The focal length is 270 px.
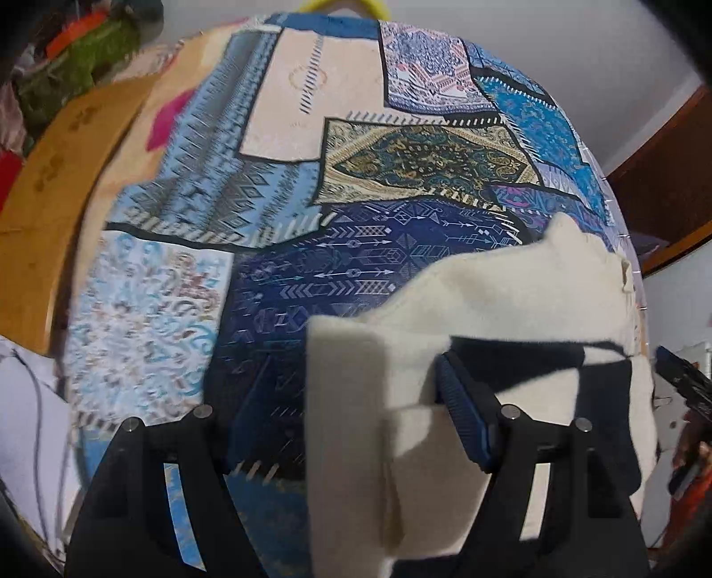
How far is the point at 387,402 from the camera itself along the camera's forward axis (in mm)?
108

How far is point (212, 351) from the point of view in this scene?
154 mm

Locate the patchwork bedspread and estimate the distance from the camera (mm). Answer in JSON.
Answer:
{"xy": [312, 187], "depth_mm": 246}

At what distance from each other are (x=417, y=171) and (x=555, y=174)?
183 mm

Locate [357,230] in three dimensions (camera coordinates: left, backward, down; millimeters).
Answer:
(0, -171, -36)

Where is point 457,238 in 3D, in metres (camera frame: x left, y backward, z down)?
(-0.064, -0.165, -0.031)

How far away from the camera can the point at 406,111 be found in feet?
1.028

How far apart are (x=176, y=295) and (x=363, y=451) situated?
0.156 m

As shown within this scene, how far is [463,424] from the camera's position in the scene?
8.1 cm

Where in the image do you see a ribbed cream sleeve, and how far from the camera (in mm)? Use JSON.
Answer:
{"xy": [347, 427], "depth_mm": 104}

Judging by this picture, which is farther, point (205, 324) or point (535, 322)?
point (205, 324)

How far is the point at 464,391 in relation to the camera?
86 mm

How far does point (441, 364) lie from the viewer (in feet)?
0.357

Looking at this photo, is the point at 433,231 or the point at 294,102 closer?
the point at 433,231

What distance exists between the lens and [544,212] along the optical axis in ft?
0.722

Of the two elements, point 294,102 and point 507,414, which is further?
point 294,102

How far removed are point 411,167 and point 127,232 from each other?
0.258 m

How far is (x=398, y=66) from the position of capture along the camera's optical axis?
0.314 meters

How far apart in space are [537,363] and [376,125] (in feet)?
1.030
